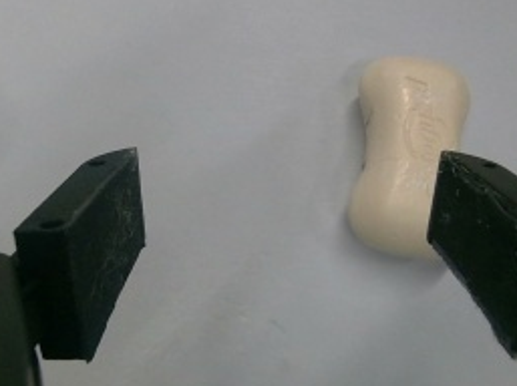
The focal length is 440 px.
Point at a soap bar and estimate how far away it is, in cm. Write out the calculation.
Location: (415, 93)
Edges: (399, 254), (417, 60)
Apparent span = sqrt((417 - 399)**2 + (254 - 60)**2) = 195 px
Physical span ~ 8.6 cm
Distance = focal length * physical span / apparent span = 440 * 8.6 / 195 = 19.4 cm
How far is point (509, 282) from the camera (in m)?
0.080
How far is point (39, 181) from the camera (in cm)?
19.1
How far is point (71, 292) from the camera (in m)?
0.074
